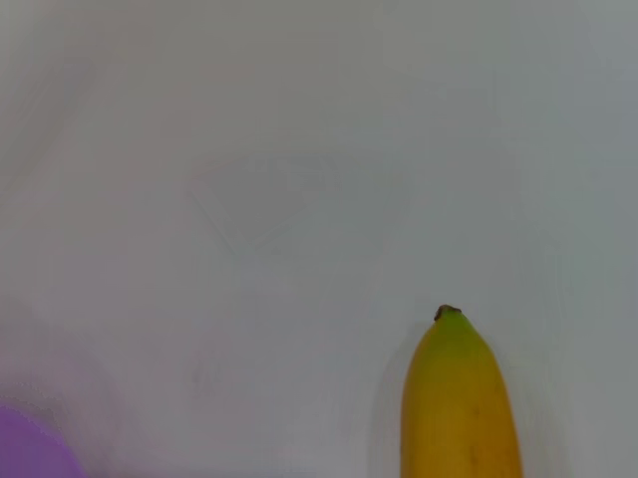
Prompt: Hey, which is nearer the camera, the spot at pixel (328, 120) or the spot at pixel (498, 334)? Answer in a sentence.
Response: The nearer to the camera, of the spot at pixel (328, 120) and the spot at pixel (498, 334), is the spot at pixel (498, 334).

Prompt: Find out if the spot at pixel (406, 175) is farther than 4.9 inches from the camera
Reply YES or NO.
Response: YES

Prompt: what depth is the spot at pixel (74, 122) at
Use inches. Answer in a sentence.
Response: The distance between the lens and the spot at pixel (74, 122) is 12.5 inches.

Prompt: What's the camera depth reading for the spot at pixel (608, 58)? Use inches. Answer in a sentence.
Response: In this image, the depth of the spot at pixel (608, 58) is roughly 11.7 inches.

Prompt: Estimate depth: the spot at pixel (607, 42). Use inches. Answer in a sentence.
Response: The picture puts the spot at pixel (607, 42) at a depth of 11.9 inches.

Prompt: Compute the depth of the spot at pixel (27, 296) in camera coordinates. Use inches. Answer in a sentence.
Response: Judging by eye, the spot at pixel (27, 296) is 10.4 inches from the camera.

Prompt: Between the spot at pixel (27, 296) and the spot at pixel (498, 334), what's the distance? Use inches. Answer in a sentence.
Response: The distance of the spot at pixel (27, 296) from the spot at pixel (498, 334) is about 7.8 inches.

